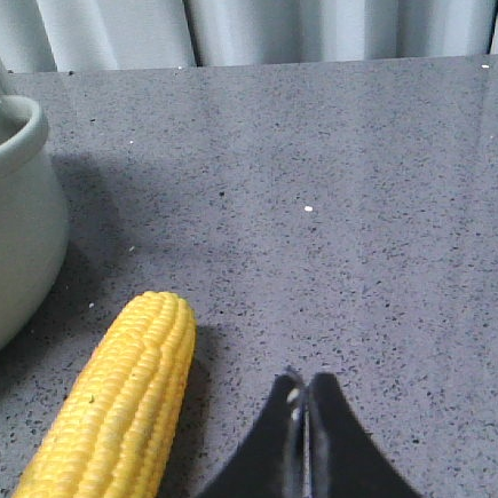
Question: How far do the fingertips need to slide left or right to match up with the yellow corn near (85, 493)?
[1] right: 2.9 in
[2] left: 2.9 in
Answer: 2

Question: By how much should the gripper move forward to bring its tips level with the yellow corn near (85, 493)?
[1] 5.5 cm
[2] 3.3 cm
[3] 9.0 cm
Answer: 1

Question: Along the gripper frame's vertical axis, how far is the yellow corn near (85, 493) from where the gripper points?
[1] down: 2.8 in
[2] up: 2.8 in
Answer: 1

